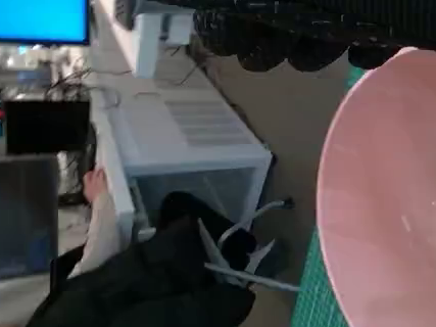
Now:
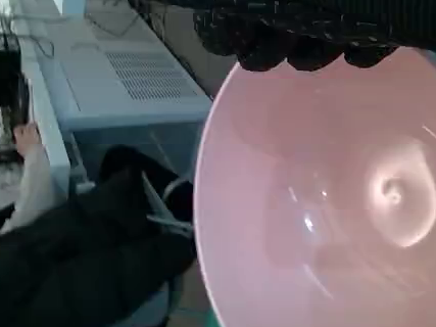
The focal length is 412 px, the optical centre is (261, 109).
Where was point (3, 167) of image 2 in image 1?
[70, 209]
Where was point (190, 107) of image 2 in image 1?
[243, 153]
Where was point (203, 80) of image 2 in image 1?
[256, 126]
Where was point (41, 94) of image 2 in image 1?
[108, 142]
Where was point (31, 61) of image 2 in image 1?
[100, 111]
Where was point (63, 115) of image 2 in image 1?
[128, 162]
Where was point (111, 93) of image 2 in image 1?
[171, 140]
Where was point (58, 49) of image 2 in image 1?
[123, 99]
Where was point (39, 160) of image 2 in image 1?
[106, 206]
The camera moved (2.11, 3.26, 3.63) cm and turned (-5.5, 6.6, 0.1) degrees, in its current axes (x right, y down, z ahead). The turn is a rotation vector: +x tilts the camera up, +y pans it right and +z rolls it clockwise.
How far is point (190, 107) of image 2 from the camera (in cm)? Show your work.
Match in image 1: (243, 153)
Lens distortion: small
Without the rotation = (243, 153) rotated by (5.5, -6.6, -0.1) degrees = (195, 114)
Shift in y = 114 − 107 = 7 px, too small to triangulate
Estimated depth ≈ 171.7 cm
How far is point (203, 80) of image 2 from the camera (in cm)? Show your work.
Match in image 1: (256, 126)
Lens distortion: small
Without the rotation = (256, 126) rotated by (5.5, -6.6, -0.1) degrees = (208, 86)
Shift in y = 86 − 80 = 6 px, too small to triangulate
Estimated depth ≈ 192.2 cm
